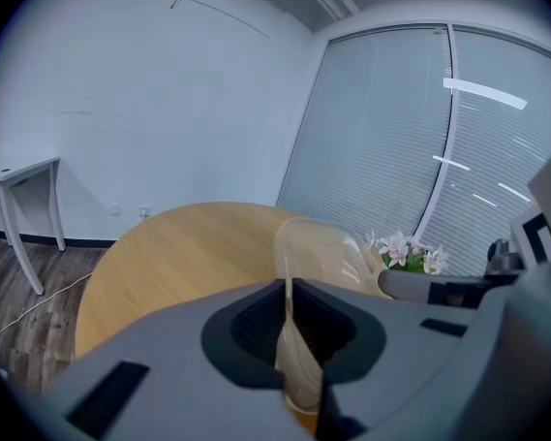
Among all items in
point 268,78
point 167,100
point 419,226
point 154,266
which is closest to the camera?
point 154,266

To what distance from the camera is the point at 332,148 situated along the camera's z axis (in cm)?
86.0

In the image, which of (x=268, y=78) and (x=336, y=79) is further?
(x=268, y=78)

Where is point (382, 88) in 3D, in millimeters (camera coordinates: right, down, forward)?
(643, -795, 545)

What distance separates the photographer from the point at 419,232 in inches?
19.71

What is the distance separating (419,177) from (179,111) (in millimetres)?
1514

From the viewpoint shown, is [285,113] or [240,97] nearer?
[240,97]

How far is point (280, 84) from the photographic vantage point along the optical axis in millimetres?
933

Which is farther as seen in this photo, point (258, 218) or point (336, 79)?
point (336, 79)

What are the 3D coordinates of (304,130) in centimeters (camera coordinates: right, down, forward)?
(22.6, -72.3, 102.8)

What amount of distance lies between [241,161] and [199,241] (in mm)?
937

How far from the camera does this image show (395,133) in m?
0.554

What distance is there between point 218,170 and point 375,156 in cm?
110.1

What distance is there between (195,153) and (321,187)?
97.3 cm

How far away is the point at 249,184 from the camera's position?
3.932 ft

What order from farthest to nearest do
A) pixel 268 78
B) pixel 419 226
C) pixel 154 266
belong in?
pixel 268 78, pixel 419 226, pixel 154 266

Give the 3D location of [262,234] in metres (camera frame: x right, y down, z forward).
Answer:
(-0.042, 0.045, 0.485)

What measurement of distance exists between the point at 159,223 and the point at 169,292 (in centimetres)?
23.4

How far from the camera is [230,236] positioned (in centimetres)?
41.7

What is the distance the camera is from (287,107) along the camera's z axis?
1029mm

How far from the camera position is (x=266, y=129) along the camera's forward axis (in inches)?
41.97

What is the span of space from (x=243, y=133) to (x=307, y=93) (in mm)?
658

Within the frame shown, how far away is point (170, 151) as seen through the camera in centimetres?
88.1
